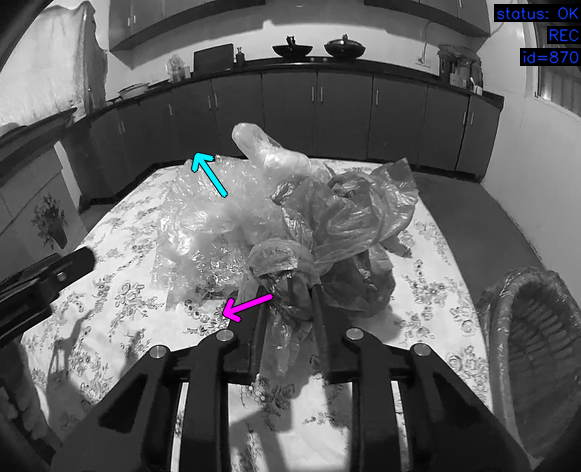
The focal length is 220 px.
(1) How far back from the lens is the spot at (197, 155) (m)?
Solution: 1.673 meters.
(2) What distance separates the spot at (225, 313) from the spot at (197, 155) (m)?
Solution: 1.819 meters.
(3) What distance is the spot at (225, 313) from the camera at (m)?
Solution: 0.177 meters.
